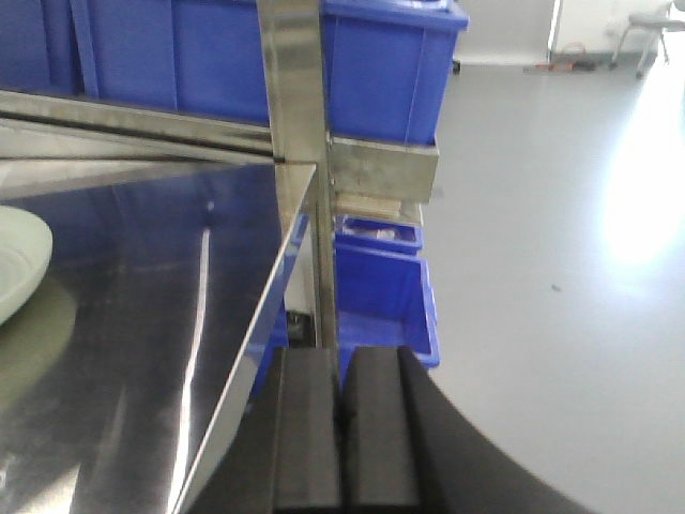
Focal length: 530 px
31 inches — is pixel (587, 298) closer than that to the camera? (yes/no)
no

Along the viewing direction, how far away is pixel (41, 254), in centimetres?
about 39.0 centimetres

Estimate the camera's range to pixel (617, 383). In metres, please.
about 1.393 metres

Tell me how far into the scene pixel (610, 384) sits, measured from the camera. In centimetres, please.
about 138.9 centimetres

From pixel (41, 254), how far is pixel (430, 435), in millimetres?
about 386 millimetres

